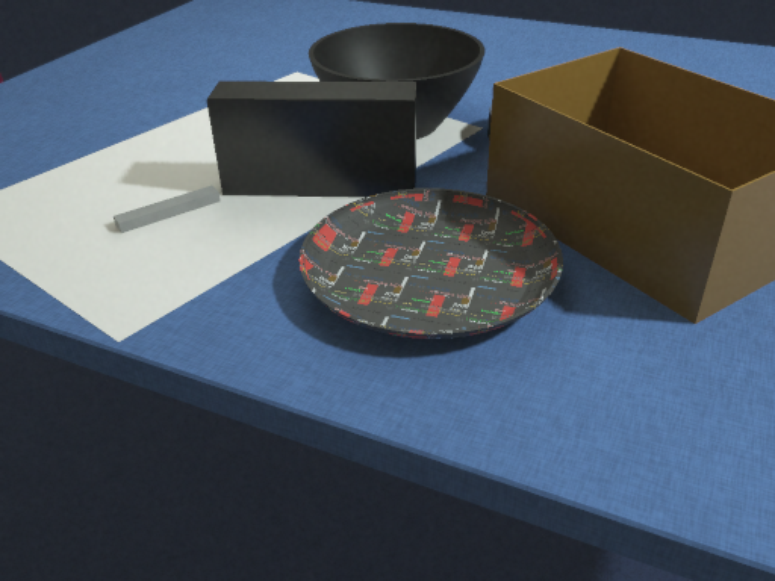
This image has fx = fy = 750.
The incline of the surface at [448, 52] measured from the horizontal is 65°.
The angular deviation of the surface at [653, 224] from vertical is 0°.
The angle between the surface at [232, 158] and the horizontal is 90°.
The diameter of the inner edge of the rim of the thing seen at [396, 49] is 0.164 m.
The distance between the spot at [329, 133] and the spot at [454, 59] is 0.226 m.
